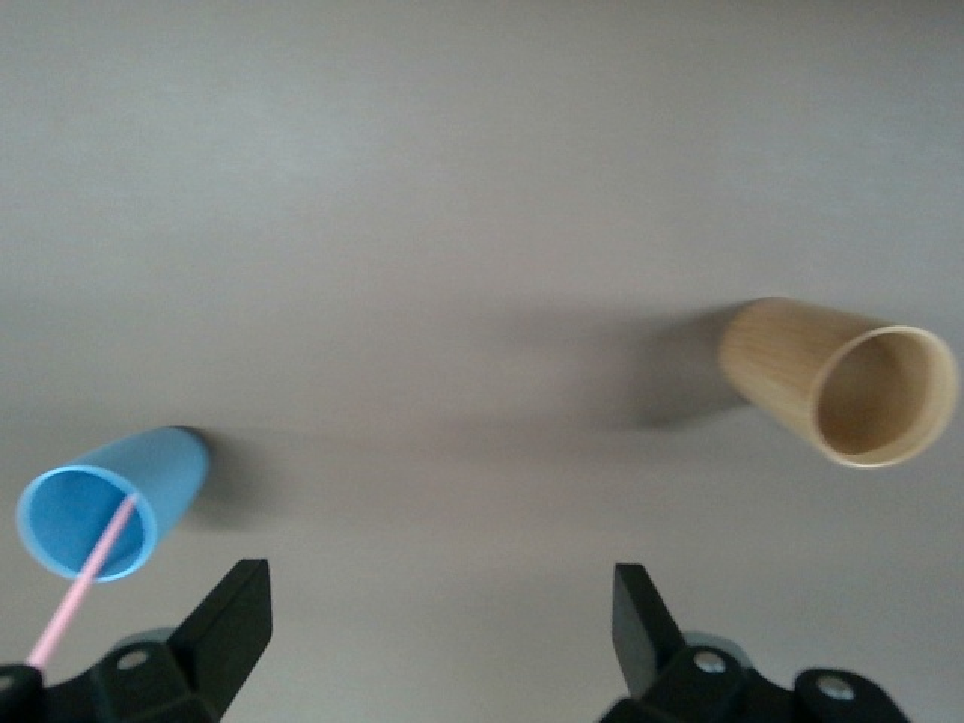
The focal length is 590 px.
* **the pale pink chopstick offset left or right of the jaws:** 221 mm left
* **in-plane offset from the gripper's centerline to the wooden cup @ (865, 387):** 260 mm right / 19 mm up
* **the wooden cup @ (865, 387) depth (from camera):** 376 mm
